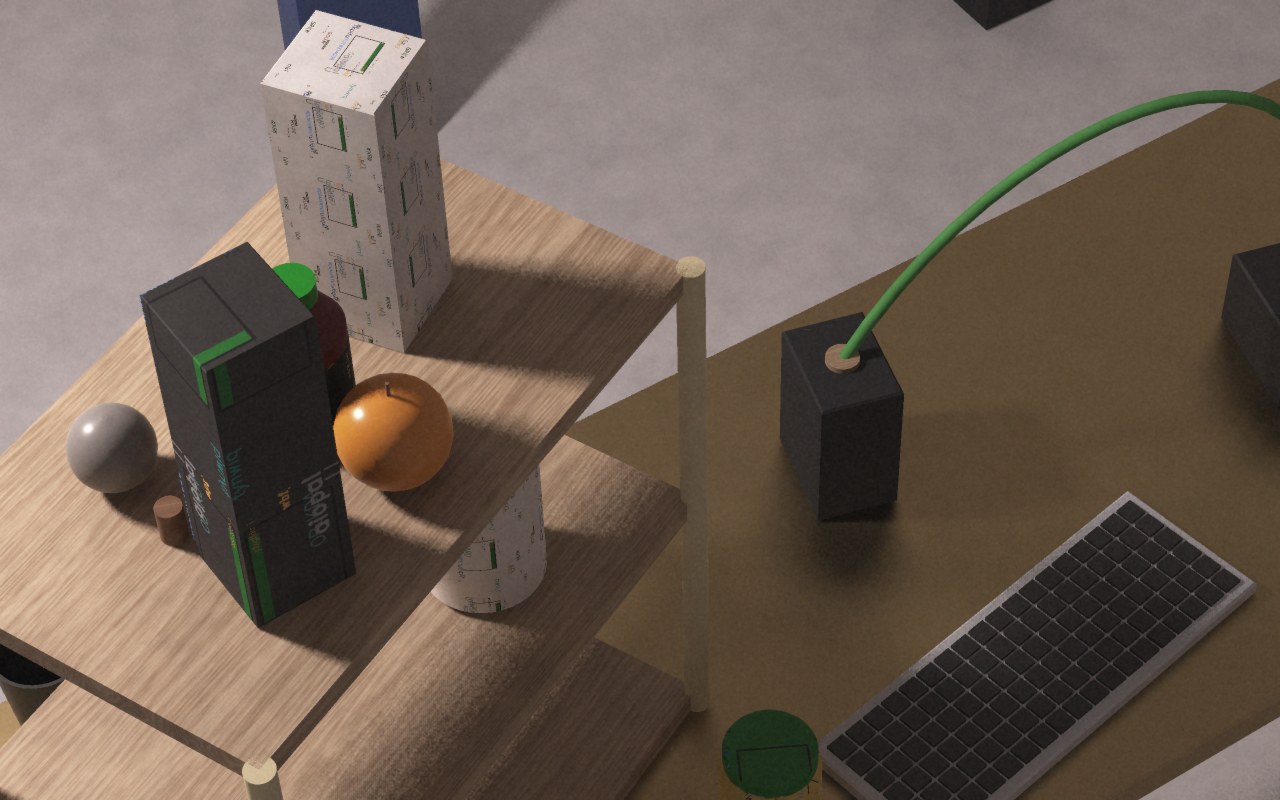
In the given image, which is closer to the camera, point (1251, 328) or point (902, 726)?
point (902, 726)

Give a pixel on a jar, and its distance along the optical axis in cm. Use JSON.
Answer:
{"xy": [769, 759], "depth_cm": 199.6}

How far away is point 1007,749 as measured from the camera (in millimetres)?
2101

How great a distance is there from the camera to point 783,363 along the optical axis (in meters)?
2.248

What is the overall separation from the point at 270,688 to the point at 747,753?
19.74 inches

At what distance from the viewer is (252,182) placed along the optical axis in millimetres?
3642

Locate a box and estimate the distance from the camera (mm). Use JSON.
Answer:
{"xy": [361, 173], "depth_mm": 1653}

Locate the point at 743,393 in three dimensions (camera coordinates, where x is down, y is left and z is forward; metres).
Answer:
(-0.005, -0.085, 2.360)

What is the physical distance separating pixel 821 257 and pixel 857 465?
1321 millimetres

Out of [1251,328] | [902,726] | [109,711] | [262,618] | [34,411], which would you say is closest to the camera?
[262,618]

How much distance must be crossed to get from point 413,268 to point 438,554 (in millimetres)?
188

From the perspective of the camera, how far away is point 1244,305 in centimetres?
234.7

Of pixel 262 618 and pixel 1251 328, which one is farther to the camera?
pixel 1251 328

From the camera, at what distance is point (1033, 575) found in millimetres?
2208

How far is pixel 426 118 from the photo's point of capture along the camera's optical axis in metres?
1.686

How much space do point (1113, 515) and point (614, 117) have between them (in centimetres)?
158.7

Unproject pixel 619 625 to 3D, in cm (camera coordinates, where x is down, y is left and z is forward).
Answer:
(17.4, 1.6, 220.3)

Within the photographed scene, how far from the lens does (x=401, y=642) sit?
189.4 cm

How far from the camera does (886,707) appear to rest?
6.975 feet
